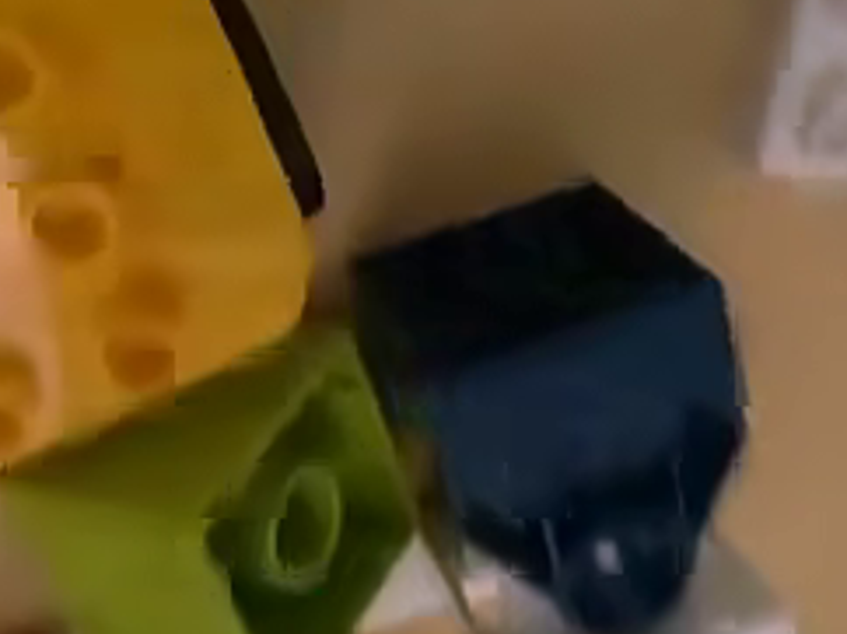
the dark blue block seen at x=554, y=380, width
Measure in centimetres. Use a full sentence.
To grasp the dark blue block seen at x=554, y=380, the gripper must open about 3.5 cm.
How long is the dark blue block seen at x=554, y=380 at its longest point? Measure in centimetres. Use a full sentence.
The actual length of the dark blue block seen at x=554, y=380 is close to 5.0 cm.
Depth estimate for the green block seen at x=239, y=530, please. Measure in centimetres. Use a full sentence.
The z-distance from the camera to the green block seen at x=239, y=530 is 14.7 cm.
